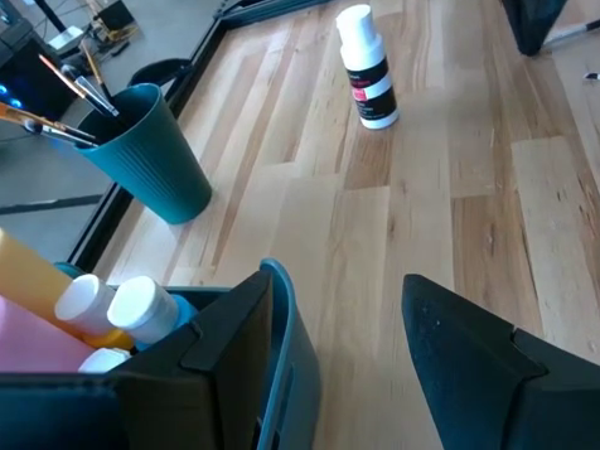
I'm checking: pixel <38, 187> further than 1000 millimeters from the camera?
Yes.
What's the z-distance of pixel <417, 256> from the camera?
271 millimeters.
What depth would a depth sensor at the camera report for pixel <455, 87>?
363 millimeters.
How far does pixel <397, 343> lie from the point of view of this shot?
238 millimeters.
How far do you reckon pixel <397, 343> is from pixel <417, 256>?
62 millimeters.
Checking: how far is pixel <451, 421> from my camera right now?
78 millimeters.
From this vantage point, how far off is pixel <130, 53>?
3467 millimeters.
